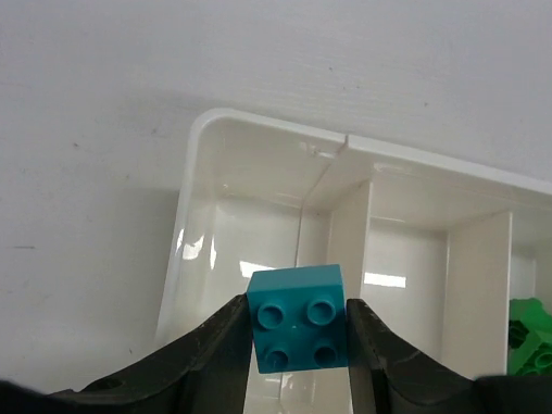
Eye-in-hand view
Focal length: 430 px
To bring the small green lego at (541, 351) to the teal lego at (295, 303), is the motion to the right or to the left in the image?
left
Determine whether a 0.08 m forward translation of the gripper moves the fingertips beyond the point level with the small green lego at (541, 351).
yes
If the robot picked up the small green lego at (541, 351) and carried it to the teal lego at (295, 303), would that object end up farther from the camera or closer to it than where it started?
closer
